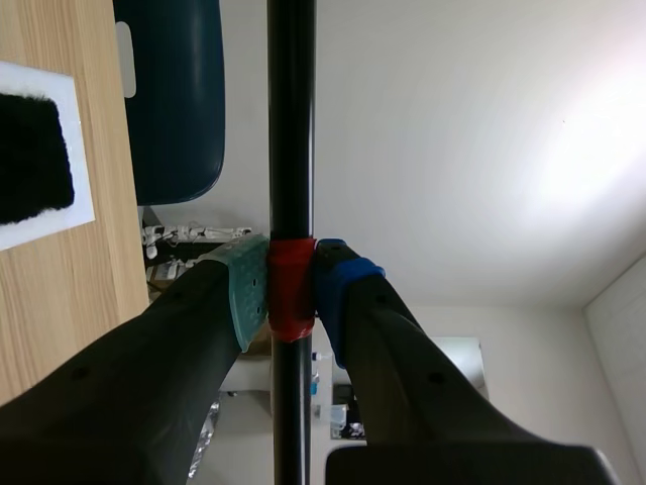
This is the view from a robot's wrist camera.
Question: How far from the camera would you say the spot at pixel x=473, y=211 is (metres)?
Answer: Close to 1.826 metres.

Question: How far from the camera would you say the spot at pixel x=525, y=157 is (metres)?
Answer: Close to 1.546 metres.

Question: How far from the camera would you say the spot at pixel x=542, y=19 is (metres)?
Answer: Close to 1.132 metres.

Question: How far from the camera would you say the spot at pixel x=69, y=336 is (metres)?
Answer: Close to 0.405 metres.

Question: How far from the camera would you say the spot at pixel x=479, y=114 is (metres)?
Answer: Close to 1.400 metres.

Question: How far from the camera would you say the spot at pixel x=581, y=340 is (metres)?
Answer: Close to 2.512 metres.

